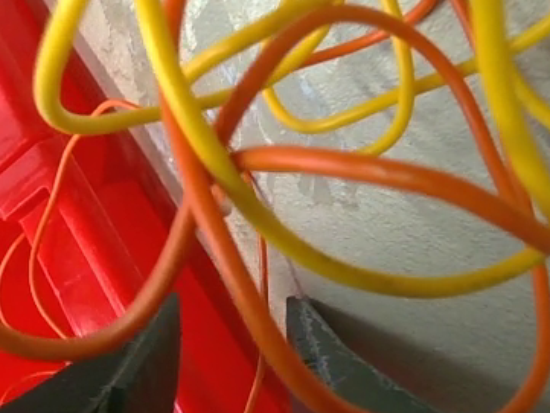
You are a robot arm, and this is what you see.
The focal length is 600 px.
When you look at this picture and think about how far things are from the camera, which would you say is nearer, the surface at (319, 243) or the surface at (28, 58)? The surface at (319, 243)
The surface at (399, 241) vs the surface at (215, 381), which is nearer the lens? The surface at (399, 241)
What's the z-distance of the surface at (154, 261) from the camera? A rough figure will do. 0.18 metres
